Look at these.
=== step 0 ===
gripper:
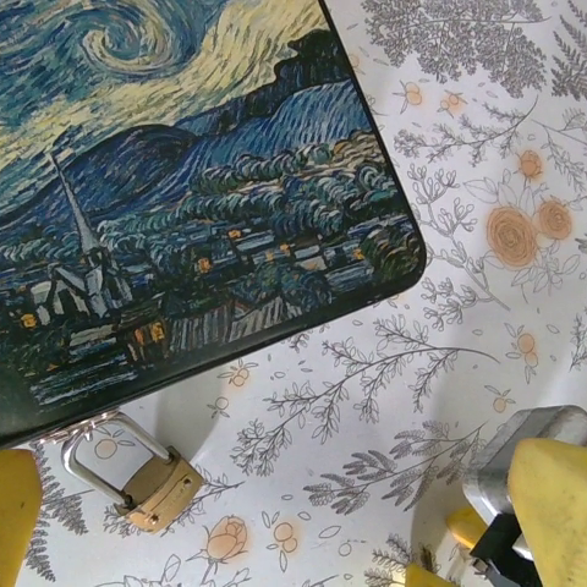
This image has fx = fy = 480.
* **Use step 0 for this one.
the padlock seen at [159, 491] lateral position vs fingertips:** 4 centimeters left.
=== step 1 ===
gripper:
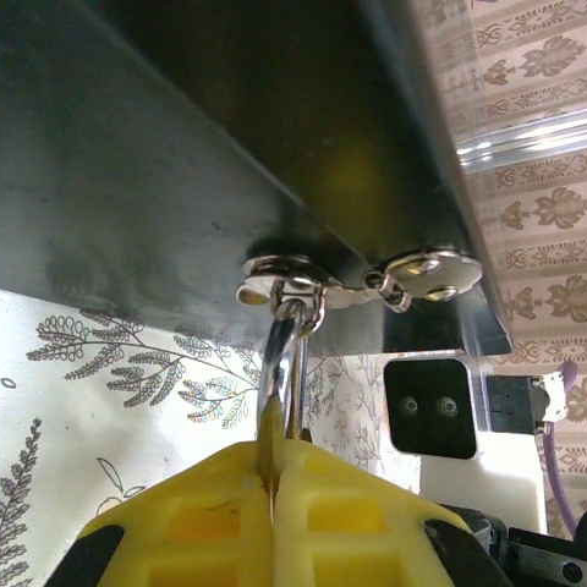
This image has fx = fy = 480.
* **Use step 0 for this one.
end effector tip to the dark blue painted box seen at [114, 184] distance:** 9 centimeters.
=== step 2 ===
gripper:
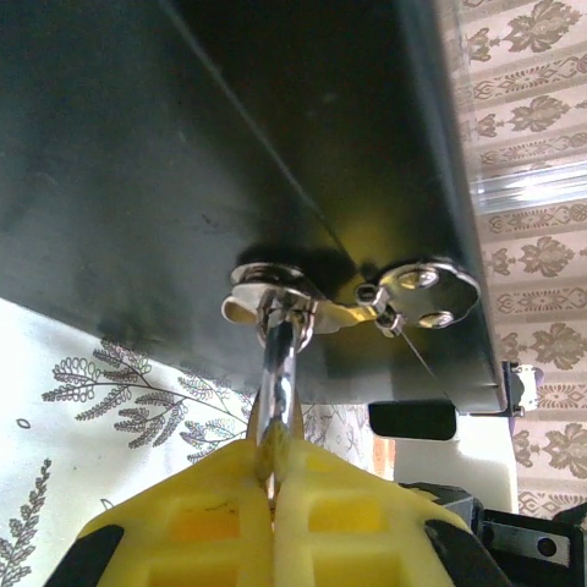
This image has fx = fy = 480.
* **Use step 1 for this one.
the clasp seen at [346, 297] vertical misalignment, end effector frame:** 3 centimeters up.
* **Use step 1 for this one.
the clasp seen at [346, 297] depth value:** 9 centimeters.
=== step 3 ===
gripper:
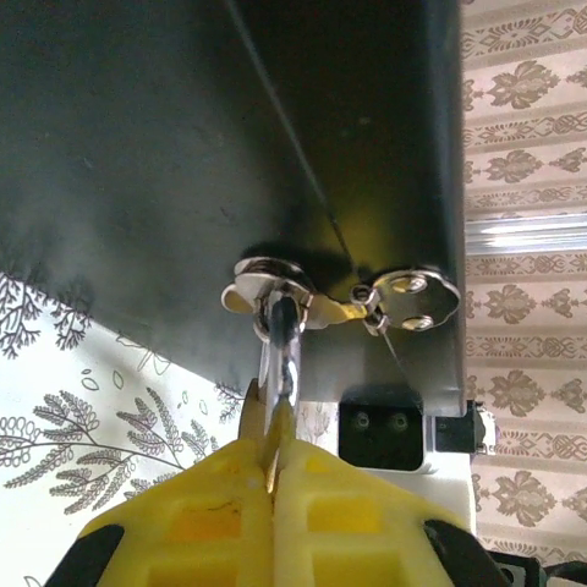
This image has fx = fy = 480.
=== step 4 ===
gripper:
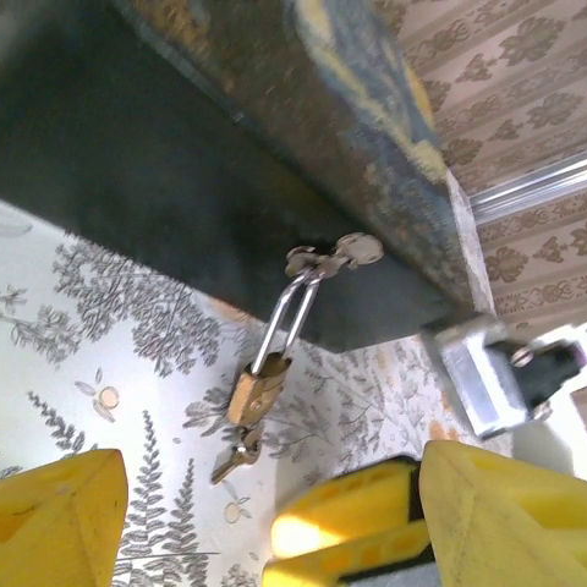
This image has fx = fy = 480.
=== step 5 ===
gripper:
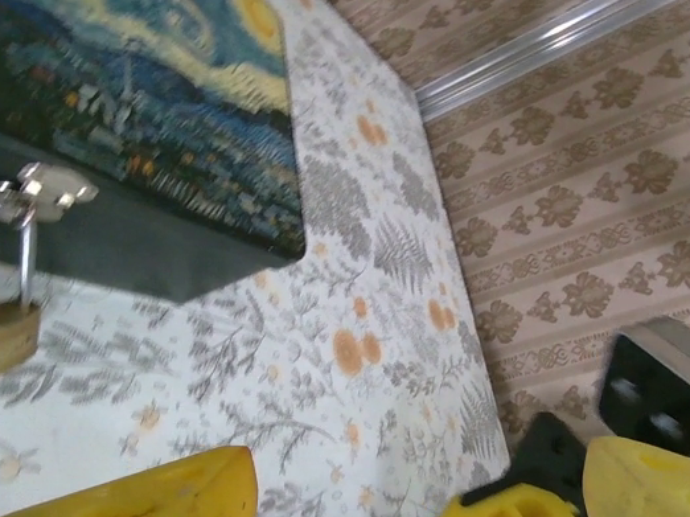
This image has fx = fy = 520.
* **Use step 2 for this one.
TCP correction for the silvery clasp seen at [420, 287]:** 2 centimeters right, then 4 centimeters up.
